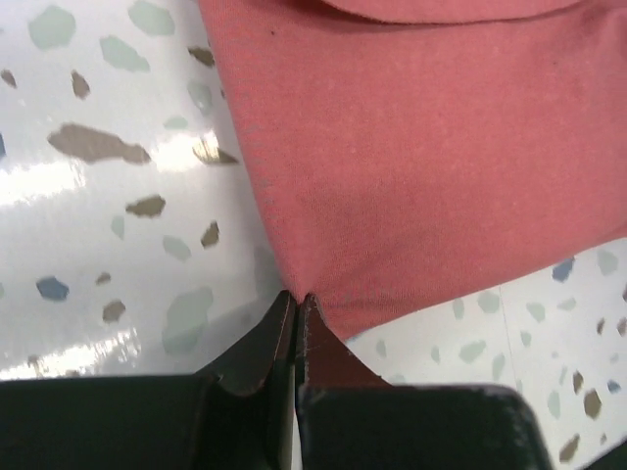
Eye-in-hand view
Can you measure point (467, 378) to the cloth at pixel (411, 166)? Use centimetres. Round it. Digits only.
11

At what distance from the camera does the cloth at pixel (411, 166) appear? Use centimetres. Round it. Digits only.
16

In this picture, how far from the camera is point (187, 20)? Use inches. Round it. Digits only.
6

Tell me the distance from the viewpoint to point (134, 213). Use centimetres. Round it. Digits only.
14

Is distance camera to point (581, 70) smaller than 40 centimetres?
Yes.

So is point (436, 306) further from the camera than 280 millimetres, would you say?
No.

